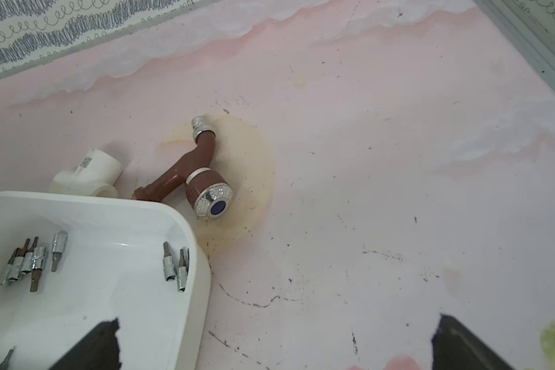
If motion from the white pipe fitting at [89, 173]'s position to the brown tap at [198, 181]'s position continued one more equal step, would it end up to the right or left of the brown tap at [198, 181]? Right.
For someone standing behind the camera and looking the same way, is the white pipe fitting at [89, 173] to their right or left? Left.
